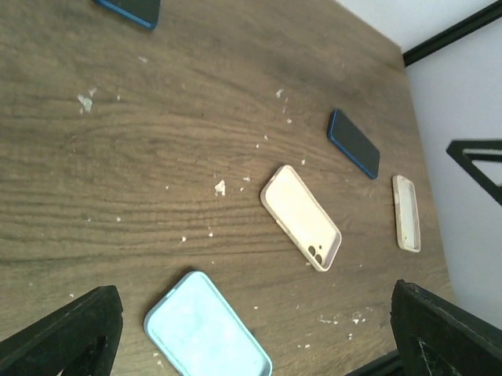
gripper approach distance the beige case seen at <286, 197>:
31.2 centimetres
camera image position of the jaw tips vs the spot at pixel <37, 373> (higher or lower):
higher
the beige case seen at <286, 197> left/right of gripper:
right
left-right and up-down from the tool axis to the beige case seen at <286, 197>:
4.4 centimetres to the right, then 11.7 centimetres down
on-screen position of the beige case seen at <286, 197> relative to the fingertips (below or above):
above
